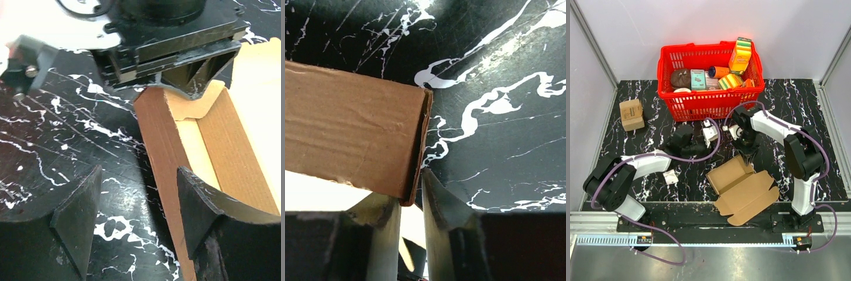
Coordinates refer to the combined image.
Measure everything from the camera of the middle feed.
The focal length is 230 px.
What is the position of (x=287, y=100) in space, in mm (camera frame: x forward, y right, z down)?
(99, -62, -18)

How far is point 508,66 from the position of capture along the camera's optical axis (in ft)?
0.423

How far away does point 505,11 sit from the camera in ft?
0.354

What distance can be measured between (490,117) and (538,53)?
0.171 feet

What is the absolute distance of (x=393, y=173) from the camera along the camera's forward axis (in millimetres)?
91

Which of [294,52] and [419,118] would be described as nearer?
[419,118]

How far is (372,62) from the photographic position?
0.143 metres

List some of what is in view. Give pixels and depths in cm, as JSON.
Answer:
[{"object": "cardboard wall", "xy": [325, 134], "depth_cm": 9.4}]

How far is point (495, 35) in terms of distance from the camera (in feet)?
0.384

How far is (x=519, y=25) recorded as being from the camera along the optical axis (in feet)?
0.365

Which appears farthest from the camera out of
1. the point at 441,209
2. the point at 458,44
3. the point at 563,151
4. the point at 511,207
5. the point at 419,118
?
the point at 511,207

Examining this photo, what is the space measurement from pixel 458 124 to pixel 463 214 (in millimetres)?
106

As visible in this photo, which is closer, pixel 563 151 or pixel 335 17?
pixel 335 17

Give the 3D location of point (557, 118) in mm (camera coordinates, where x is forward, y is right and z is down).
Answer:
(151, 86, -14)

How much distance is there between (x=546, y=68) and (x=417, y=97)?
0.075 meters

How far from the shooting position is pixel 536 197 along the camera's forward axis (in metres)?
0.233

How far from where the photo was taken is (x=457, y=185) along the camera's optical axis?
0.245 meters

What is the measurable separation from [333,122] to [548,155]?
0.523ft
